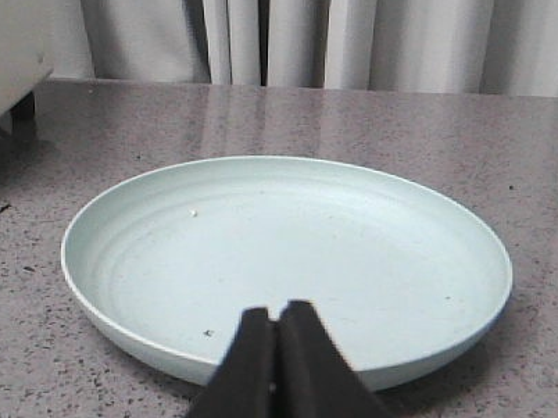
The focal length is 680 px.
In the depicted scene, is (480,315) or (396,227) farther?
(396,227)

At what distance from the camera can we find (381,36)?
68.5 cm

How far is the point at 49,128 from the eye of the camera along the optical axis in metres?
0.515

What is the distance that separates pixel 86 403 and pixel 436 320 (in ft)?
0.483

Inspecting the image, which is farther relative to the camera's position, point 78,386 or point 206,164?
point 206,164

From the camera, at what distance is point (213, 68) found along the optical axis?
2.177ft

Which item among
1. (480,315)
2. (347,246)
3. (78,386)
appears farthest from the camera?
(347,246)

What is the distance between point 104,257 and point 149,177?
62 millimetres

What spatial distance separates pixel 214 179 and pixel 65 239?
0.373 ft

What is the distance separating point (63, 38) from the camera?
0.655 metres

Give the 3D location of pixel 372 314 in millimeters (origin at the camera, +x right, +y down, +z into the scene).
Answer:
(41, 46, 302)

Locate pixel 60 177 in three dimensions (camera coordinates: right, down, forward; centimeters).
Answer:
(-13.8, -2.0, 43.1)

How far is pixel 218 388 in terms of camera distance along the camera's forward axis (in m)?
0.087

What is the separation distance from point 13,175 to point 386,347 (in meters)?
0.269

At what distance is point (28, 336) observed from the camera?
28.2 cm

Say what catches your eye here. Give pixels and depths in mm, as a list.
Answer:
- pale green plate (290, 254): 345 mm

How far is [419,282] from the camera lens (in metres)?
0.327

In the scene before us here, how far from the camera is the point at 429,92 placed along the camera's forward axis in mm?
671
